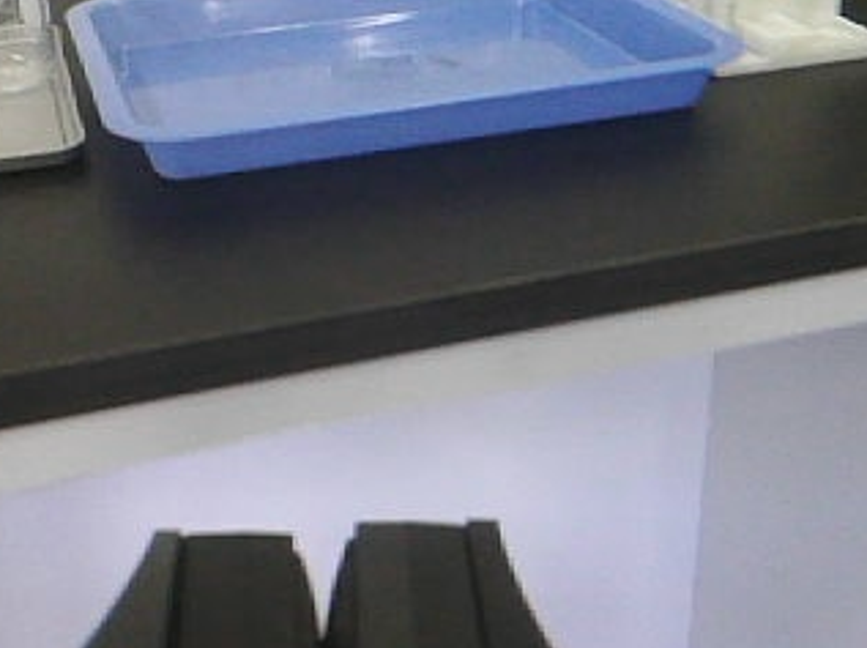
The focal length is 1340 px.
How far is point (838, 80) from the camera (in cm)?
72.7
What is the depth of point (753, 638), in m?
1.090
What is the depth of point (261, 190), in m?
0.634
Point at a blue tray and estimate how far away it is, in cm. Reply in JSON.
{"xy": [373, 58], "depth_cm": 79.4}
